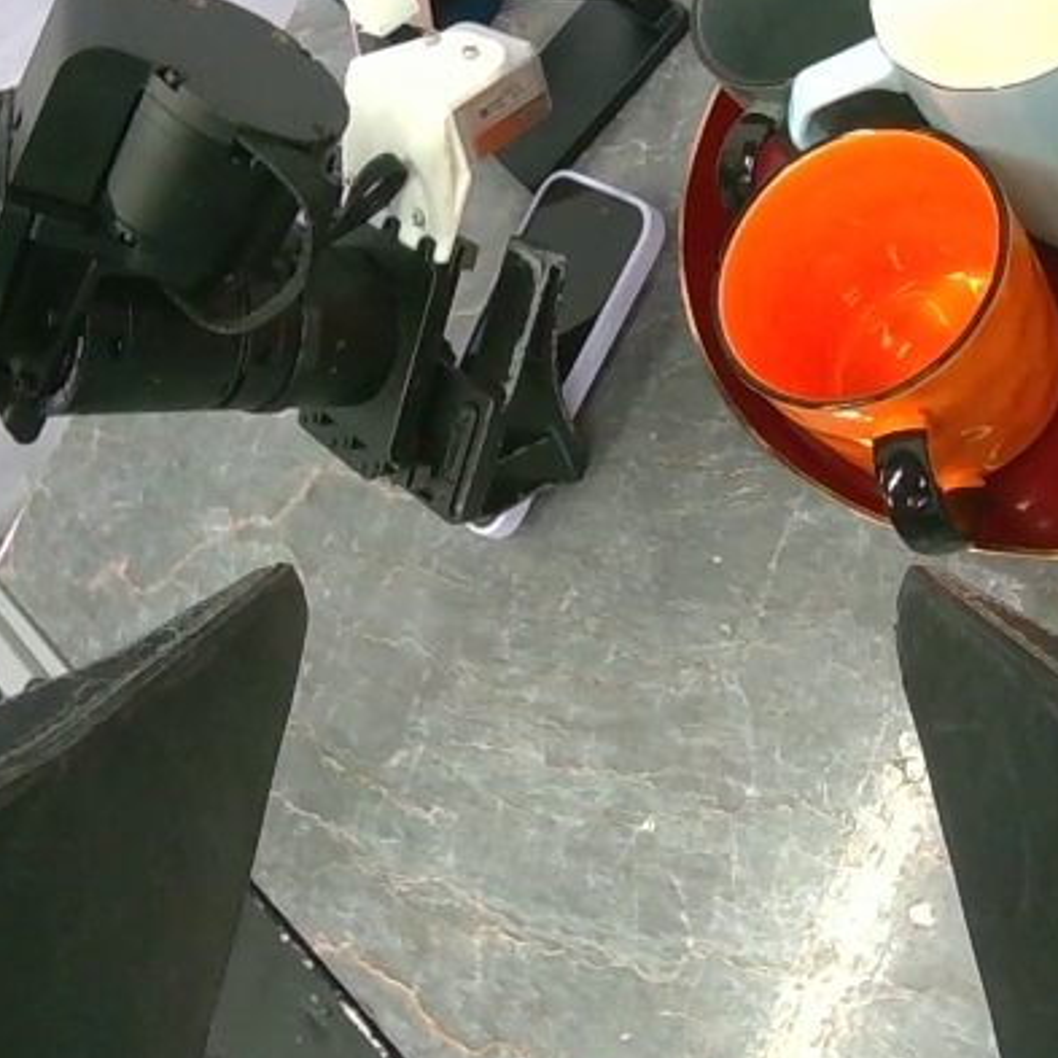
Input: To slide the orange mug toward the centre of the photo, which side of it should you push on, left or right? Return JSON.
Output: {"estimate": "right"}
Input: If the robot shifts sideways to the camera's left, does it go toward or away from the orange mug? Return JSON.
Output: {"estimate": "away from"}
